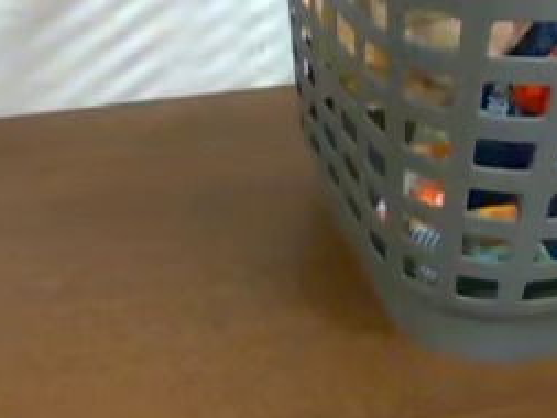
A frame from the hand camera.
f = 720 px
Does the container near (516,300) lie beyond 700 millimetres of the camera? no
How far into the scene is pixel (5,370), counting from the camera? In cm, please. 33.9 centimetres
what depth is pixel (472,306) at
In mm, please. 330 millimetres
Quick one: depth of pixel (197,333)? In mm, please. 367 millimetres
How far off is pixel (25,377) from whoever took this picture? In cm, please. 33.6 centimetres
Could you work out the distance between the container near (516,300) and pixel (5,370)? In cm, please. 23.9 centimetres
